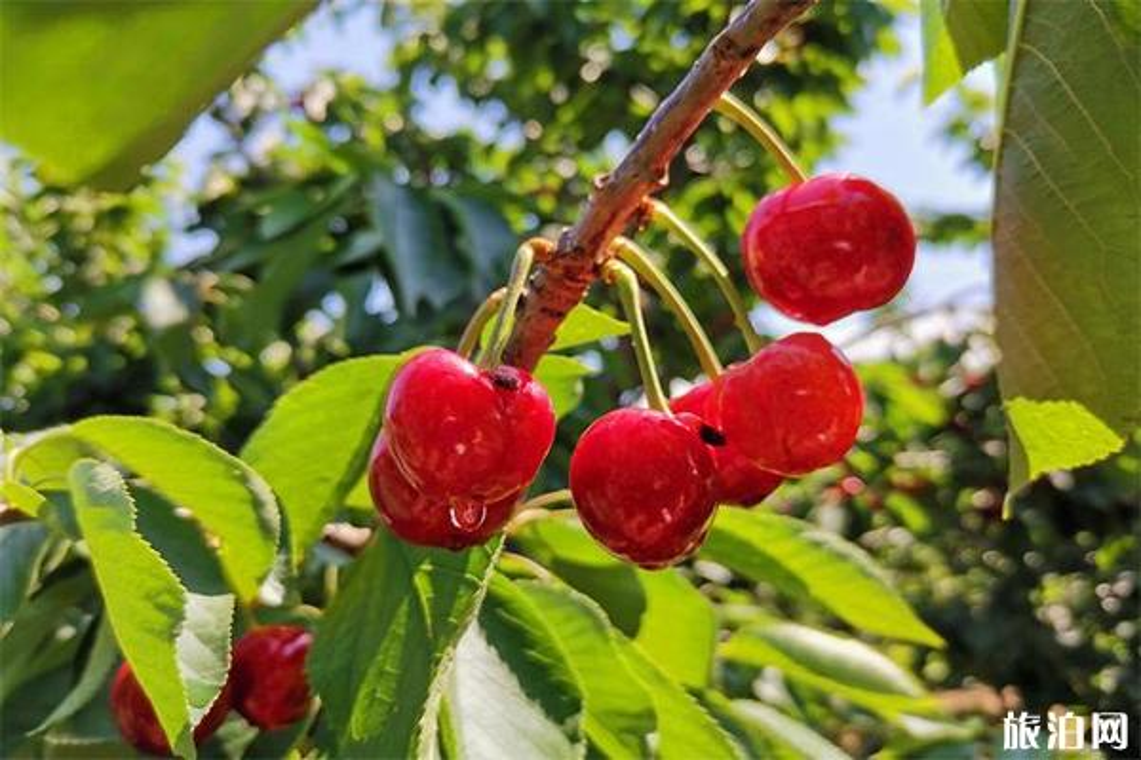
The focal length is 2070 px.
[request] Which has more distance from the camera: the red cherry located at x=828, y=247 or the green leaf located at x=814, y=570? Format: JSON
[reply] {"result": "green leaf"}
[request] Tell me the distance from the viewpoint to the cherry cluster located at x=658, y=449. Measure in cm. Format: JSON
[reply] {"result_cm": 27}
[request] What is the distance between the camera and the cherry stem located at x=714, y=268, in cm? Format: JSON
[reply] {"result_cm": 27}
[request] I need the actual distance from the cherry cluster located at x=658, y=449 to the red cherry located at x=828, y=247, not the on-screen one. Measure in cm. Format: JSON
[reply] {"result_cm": 3}
